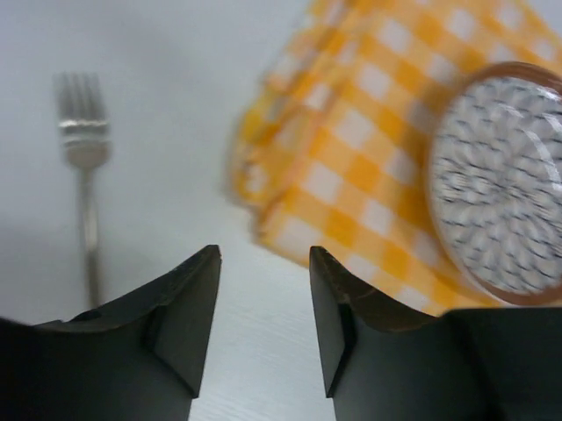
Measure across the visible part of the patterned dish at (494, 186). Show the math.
True size ~ 18.8 cm
Opposite edges: (495, 66), (495, 296)
Size in pixels = 296 - 66 = 230 px
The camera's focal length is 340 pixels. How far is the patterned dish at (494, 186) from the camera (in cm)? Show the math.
Distance = focal length * true size / size in pixels = 340 * 18.8 / 230 = 27.8 cm
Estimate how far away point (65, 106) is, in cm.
22.0
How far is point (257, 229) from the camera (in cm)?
25.2
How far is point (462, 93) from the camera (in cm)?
27.5
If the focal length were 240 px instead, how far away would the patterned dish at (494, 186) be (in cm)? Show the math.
Distance = focal length * true size / size in pixels = 240 * 18.8 / 230 = 19.6 cm
